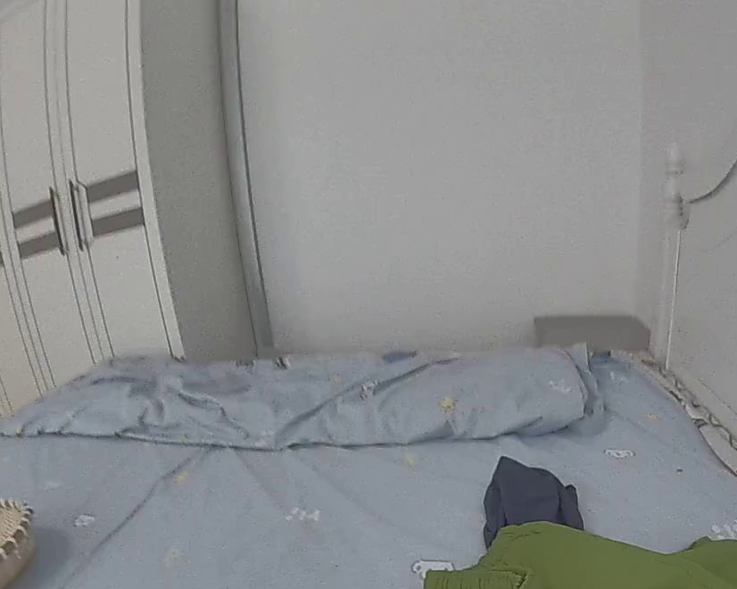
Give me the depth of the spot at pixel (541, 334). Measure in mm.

Around 1478 mm.

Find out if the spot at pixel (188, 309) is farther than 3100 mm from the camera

No.

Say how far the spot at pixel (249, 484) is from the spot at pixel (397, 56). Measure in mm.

Around 1622 mm.

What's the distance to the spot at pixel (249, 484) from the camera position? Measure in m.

Around 0.751 m.

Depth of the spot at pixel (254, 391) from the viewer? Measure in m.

Around 1.043 m.

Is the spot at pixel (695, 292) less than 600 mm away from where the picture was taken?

No.

